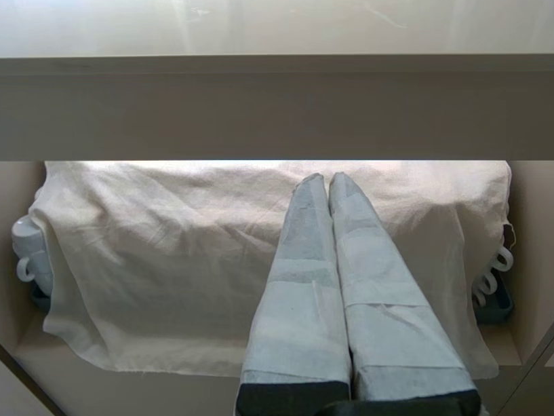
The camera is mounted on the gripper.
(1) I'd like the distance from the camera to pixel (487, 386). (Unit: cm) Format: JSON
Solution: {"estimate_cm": 71.0}
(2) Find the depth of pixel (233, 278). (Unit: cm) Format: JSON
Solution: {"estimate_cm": 68.5}
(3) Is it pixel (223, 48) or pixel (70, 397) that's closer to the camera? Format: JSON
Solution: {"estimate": "pixel (223, 48)"}
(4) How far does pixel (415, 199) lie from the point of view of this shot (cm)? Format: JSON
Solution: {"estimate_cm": 62.8}
